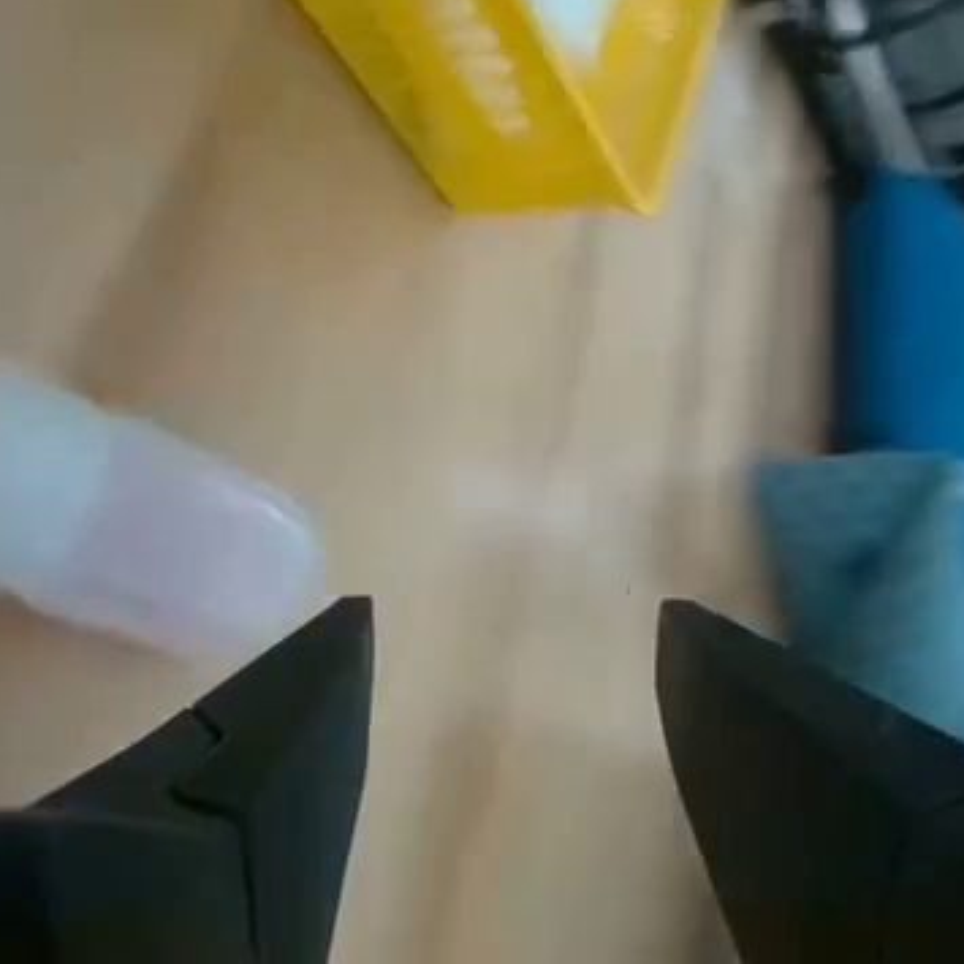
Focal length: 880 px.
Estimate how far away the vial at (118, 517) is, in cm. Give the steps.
Actual span ≈ 3.4 cm
Edges: (76, 622), (156, 423)
Span in the image = √((156 − 76)² + (622 − 423)²) = 214 px
Depth = focal length × actual span ÷ span in the image = 880 × 3.4 ÷ 214 = 14.0 cm
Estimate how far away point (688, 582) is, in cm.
32.4
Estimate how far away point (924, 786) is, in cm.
6.2
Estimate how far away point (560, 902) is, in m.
0.247
